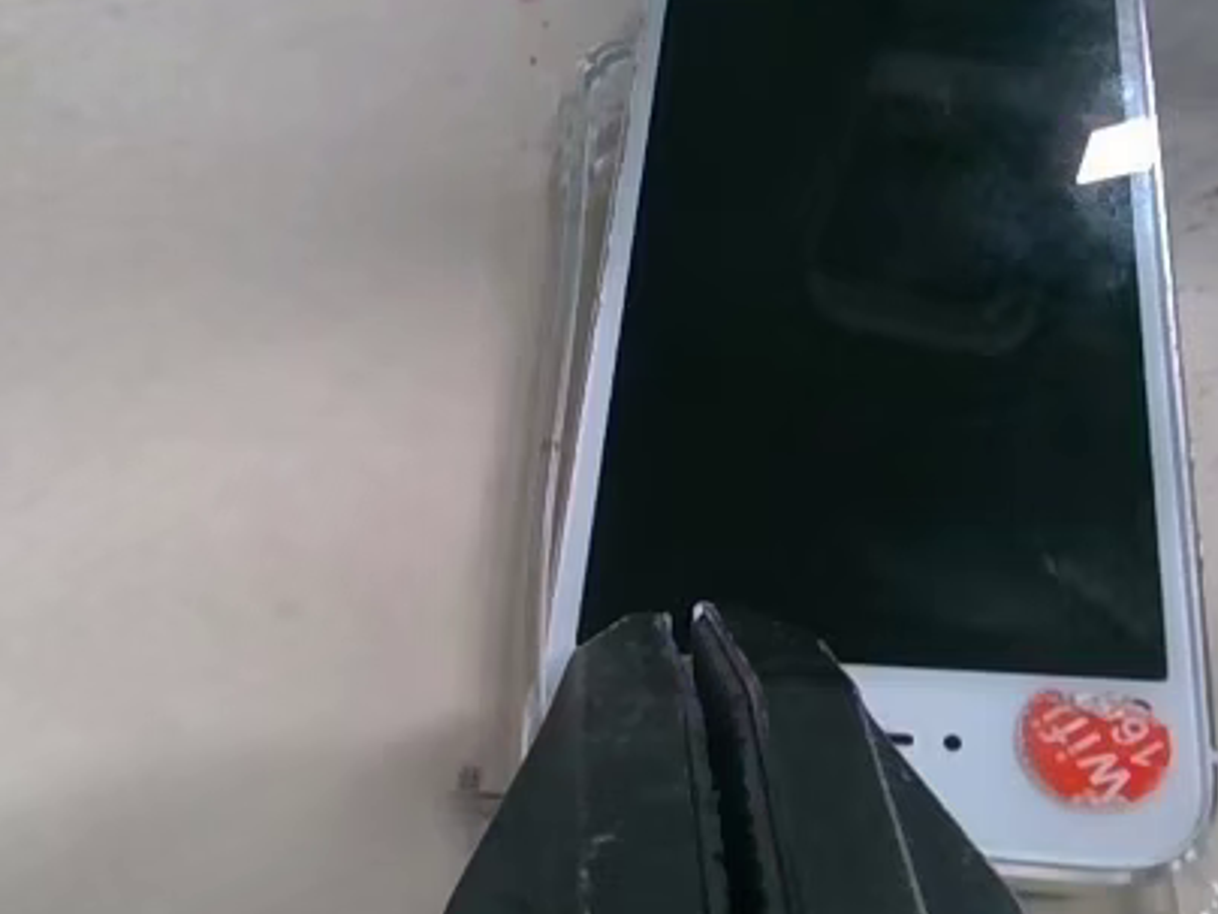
If someone blew on the phone from the side facing away from the middle of the photo, which way would it drift in the image, left or right? -> Left.
Which way should the camera pan to bring the phone to the centre of the view, right or left? -> Right.
